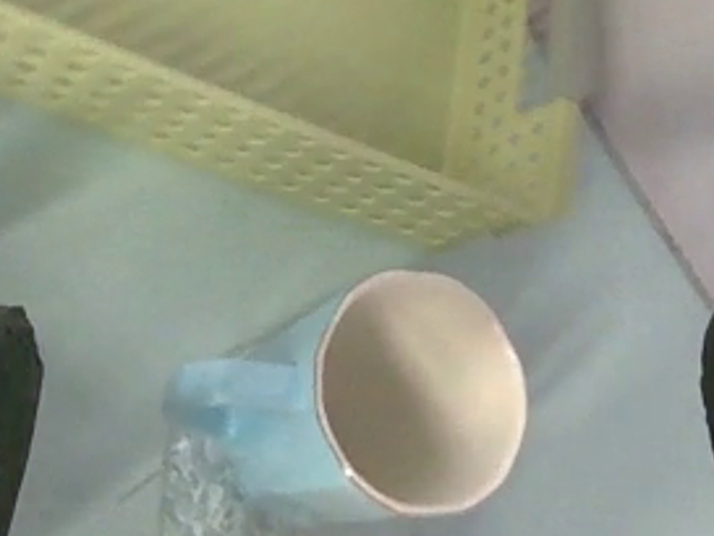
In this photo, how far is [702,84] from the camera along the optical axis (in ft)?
1.877

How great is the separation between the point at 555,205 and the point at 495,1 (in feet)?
0.473

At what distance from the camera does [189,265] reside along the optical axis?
472 mm

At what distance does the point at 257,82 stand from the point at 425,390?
175 millimetres

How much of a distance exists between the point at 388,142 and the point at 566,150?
0.307ft

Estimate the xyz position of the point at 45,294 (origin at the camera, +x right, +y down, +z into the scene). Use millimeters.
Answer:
(-121, 10, 439)

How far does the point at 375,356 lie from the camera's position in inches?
16.08

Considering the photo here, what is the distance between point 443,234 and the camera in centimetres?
49.8

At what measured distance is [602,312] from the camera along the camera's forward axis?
22.77 inches

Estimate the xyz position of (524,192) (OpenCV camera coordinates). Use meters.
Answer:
(0.072, -0.033, 0.485)

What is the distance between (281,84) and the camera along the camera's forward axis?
0.516m

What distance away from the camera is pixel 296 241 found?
0.500 metres

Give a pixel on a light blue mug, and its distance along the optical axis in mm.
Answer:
(377, 403), 417 mm

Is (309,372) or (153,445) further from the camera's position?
(153,445)

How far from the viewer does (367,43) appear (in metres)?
0.546

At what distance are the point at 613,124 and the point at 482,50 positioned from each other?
0.360ft
